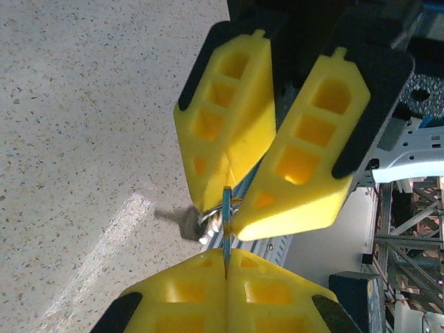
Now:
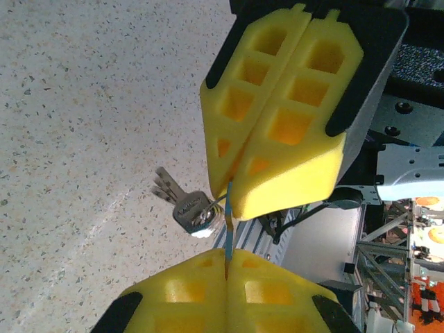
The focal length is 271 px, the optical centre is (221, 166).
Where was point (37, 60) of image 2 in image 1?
[23, 73]
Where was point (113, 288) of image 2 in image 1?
[109, 275]
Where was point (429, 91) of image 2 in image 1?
moved
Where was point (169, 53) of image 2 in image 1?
[149, 57]
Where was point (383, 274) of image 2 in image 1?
[417, 269]
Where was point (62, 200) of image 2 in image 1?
[54, 195]
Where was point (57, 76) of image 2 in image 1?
[42, 86]
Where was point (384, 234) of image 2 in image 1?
[414, 227]
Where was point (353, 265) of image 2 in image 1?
[371, 255]
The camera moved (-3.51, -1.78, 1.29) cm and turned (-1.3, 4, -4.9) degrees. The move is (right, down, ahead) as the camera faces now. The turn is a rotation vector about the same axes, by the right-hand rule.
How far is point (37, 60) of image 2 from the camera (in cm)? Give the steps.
Same point in image 1: (23, 73)
Lens distortion: small
Without the rotation = (23, 73) rotated by (1.3, -4, 4.9) degrees = (0, 42)
Disparity in x = 0 - 37 = -37 px
Pixels from centre = 0 - 221 = -221 px
Depth = (focal length × move right - pixels from centre × move ahead) / disparity = (271 × (-3.51) - (-221) × 1.29) / (-37) = (-951.21 - (-285.09)) / (-37) = -666.12 / (-37) = 18.0 cm
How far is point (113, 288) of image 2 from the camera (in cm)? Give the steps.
Same point in image 1: (109, 275)
Lens distortion: small
Without the rotation = (109, 275) rotated by (1.3, -4, 4.9) degrees = (78, 260)
Disparity in x = 78 - 113 = -35 px
Pixels from centre = 78 - 221 = -143 px
Depth = (focal length × move right - pixels from centre × move ahead) / disparity = (271 × (-3.51) - (-143) × 1.29) / (-35) = (-951.21 - (-184.47)) / (-35) = -766.74 / (-35) = 21.9 cm
